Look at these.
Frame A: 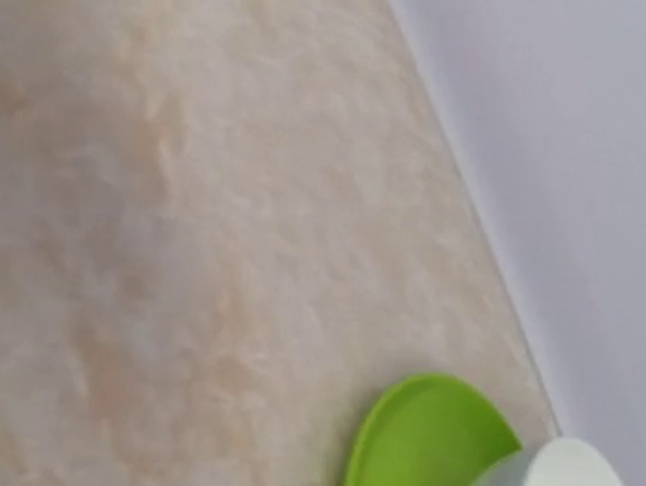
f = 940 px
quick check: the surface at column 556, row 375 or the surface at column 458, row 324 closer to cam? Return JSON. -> {"value": "surface at column 458, row 324"}
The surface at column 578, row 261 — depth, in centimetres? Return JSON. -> {"value_cm": 52.6}
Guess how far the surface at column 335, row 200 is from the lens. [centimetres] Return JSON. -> {"value_cm": 41.6}
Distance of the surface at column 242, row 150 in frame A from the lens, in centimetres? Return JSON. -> {"value_cm": 37.8}
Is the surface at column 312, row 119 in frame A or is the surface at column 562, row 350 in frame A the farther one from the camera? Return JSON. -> {"value": "surface at column 562, row 350 in frame A"}
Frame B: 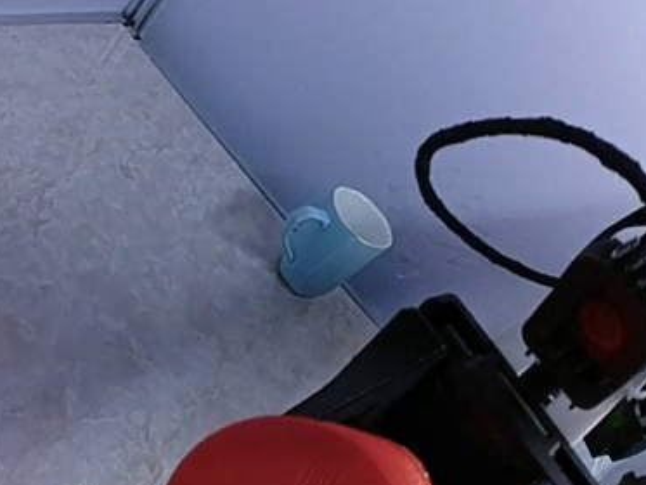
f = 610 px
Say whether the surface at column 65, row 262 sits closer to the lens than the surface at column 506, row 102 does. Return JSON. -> {"value": true}
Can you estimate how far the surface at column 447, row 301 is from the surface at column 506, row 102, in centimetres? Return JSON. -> {"value_cm": 51.3}
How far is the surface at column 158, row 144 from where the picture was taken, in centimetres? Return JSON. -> {"value_cm": 67.6}
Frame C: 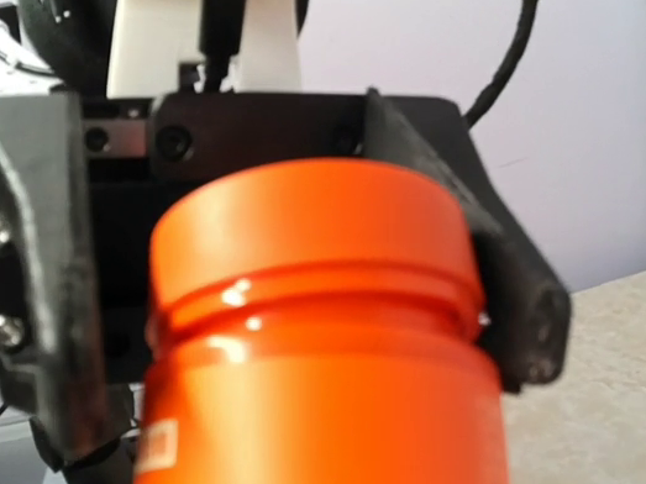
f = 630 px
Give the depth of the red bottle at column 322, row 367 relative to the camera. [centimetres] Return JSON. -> {"value_cm": 6.7}
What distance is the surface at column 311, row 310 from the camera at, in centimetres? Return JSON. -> {"value_cm": 7.2}
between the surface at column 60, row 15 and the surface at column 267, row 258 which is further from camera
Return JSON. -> {"value": "surface at column 60, row 15"}
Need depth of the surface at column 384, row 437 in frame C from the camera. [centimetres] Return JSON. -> {"value_cm": 6.4}
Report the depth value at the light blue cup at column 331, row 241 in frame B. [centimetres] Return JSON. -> {"value_cm": 61.4}
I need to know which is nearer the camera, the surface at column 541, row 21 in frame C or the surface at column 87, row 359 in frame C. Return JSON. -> {"value": "surface at column 87, row 359 in frame C"}
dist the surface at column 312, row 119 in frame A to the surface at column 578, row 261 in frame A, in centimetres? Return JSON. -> {"value_cm": 19.2}
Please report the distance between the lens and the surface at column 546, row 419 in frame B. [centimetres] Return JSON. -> {"value_cm": 20.3}
